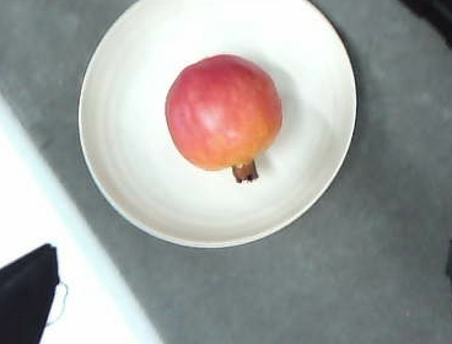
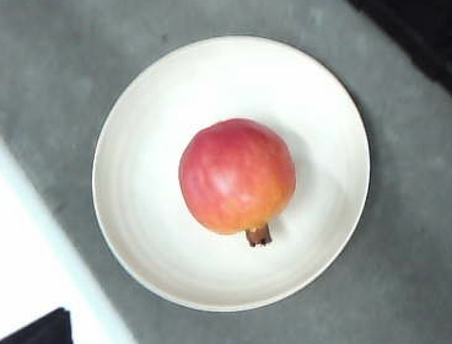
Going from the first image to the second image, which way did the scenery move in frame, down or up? down
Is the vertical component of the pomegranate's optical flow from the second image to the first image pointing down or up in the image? up
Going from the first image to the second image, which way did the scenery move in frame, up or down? down
